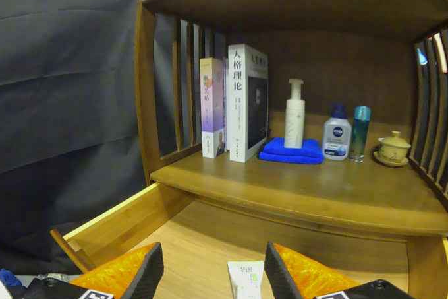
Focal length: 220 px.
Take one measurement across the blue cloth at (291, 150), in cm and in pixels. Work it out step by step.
True span: about 12.4 cm
Endpoints: (262, 149), (321, 152)
Span in pixels = sqrt((321 - 262)^2 + (152 - 149)^2) = 59 px
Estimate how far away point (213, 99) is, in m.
0.426
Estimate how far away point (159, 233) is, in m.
0.377
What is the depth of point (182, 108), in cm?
47.3
